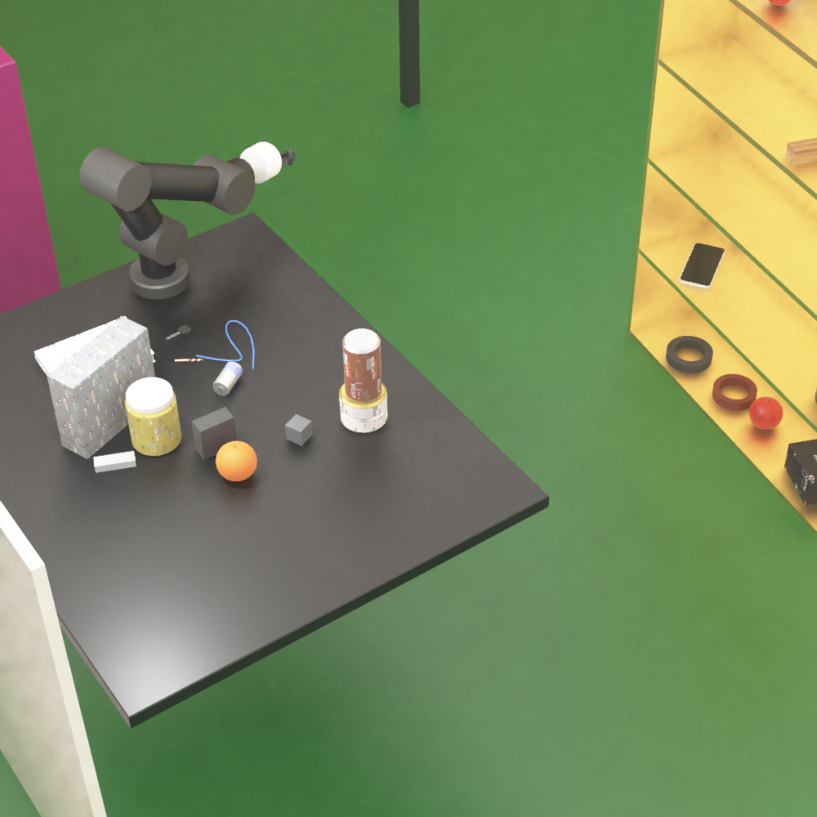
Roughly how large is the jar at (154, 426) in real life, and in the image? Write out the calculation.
Real span ≈ 13.7 cm
Edge pixels: (146, 378), (159, 454)
Span in the image = √((159 − 146)² + (454 − 378)²) = 77 px
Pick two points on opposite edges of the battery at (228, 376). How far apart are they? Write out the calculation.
Real span ≈ 6.9 cm
Edge pixels: (217, 393), (237, 363)
Span in the image = √((237 − 217)² + (393 − 363)²) = 36 px
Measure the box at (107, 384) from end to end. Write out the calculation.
Real span ≈ 21.0 cm
Edge pixels: (58, 424), (150, 350)
Span in the image = √((150 − 58)² + (424 − 350)²) = 118 px
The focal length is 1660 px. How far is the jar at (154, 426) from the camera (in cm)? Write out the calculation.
Distance from the camera = focal length × real span / span in the image = 1660 × 13.7 / 77 = 295.4 cm
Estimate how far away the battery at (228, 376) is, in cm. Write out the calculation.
Distance from the camera = focal length × real span / span in the image = 1660 × 6.9 / 36 = 318.2 cm
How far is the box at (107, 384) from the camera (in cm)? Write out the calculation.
Distance from the camera = focal length × real span / span in the image = 1660 × 21.0 / 118 = 295.4 cm
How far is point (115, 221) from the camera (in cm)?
454.8
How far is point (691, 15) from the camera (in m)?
3.594
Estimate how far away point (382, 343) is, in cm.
317.8
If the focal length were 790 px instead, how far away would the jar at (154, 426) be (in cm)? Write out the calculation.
Distance from the camera = focal length × real span / span in the image = 790 × 13.7 / 77 = 140.6 cm
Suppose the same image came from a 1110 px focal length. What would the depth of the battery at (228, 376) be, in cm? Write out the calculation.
Distance from the camera = focal length × real span / span in the image = 1110 × 6.9 / 36 = 212.8 cm
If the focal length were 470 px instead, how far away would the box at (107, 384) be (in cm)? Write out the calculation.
Distance from the camera = focal length × real span / span in the image = 470 × 21.0 / 118 = 83.6 cm
